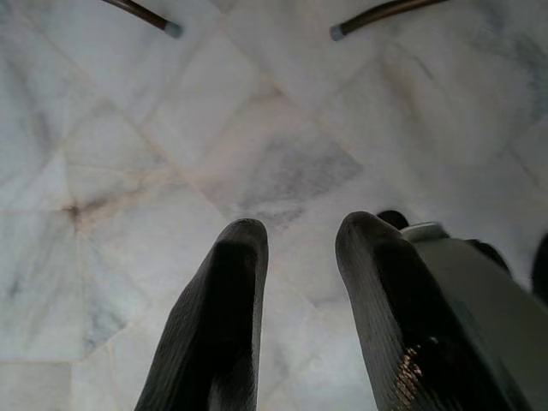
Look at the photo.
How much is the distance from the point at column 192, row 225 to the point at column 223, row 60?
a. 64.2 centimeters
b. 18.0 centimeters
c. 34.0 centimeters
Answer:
c. 34.0 centimeters
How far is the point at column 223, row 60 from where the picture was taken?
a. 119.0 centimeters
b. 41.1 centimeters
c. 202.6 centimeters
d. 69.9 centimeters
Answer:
d. 69.9 centimeters
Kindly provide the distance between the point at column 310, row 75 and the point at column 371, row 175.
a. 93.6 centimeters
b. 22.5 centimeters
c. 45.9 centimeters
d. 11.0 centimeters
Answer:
b. 22.5 centimeters
